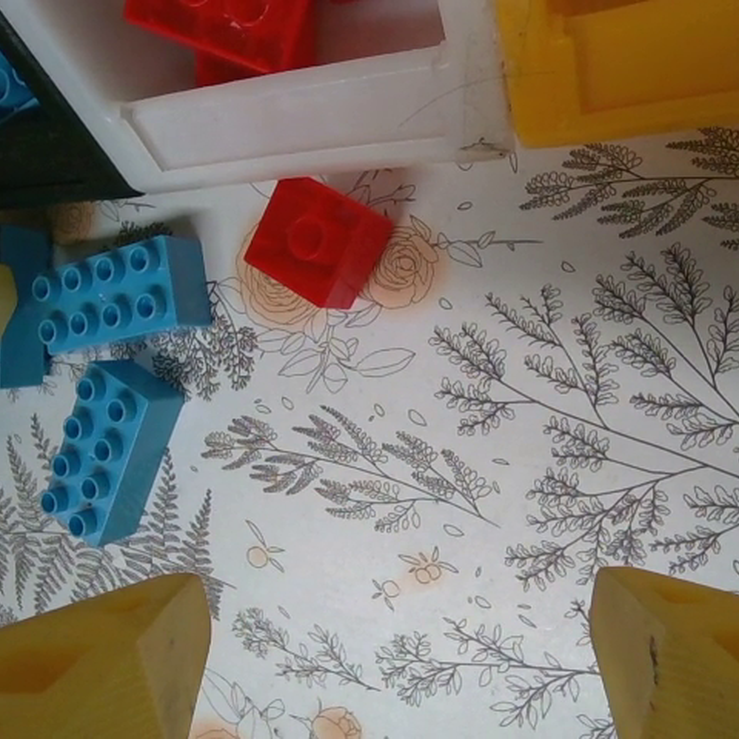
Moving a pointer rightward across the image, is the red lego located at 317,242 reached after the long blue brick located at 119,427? yes
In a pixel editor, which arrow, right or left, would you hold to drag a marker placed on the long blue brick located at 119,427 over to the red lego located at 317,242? right
